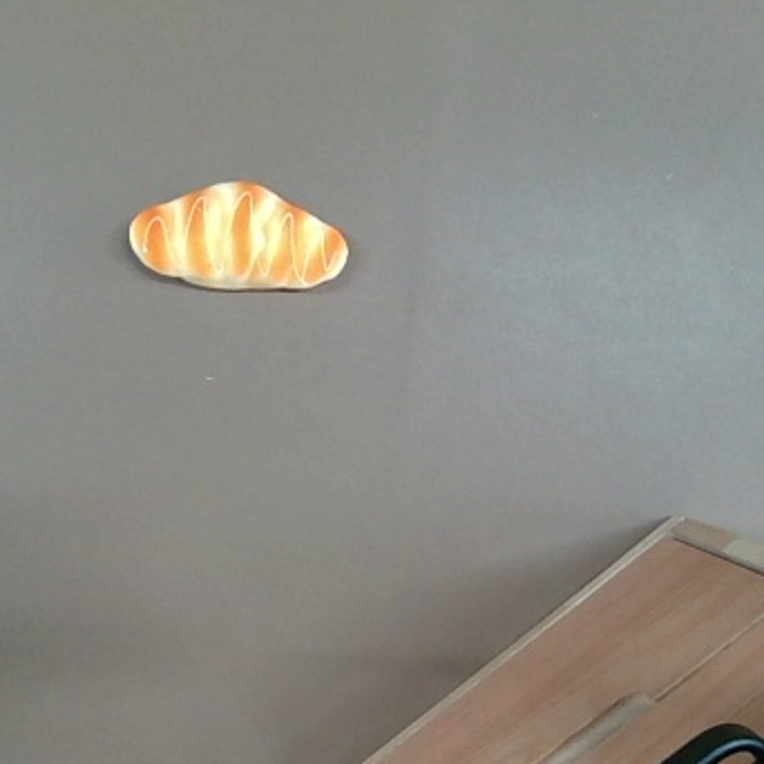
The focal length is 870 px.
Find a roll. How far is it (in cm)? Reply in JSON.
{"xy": [235, 235], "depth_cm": 54.8}
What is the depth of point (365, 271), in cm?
56.6
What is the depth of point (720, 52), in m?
0.548
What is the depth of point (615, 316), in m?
0.570
